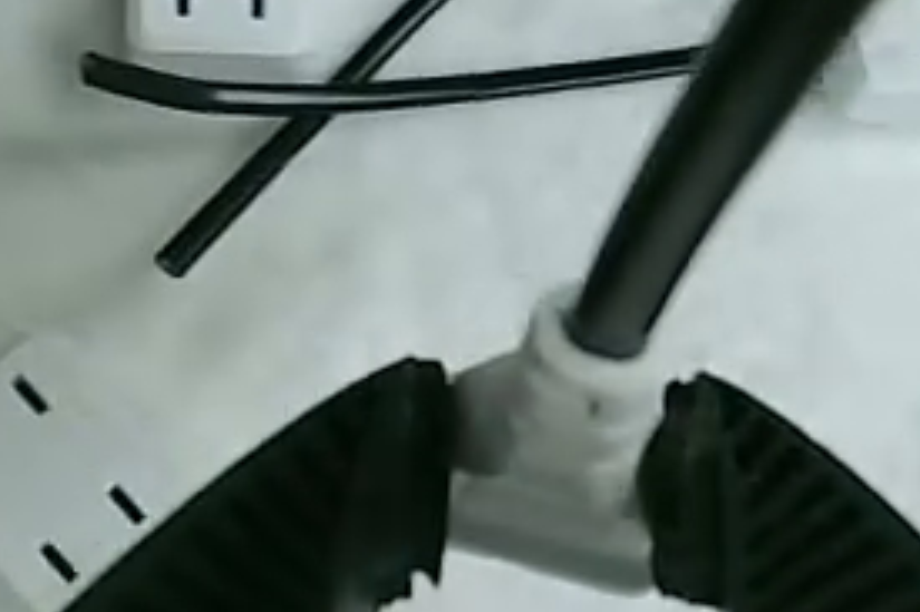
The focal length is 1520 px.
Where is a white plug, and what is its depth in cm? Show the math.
Location: (553, 493)
Edges: (460, 428), (646, 441)
Size in pixels = sqrt((646 - 460)^2 + (441 - 428)^2) = 186 px
Actual size ≈ 1.6 cm
Distance from the camera = focal length * actual size / size in pixels = 1520 * 1.6 / 186 = 13.1 cm
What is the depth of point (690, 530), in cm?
11.9
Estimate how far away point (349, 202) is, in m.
0.264
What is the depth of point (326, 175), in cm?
26.4
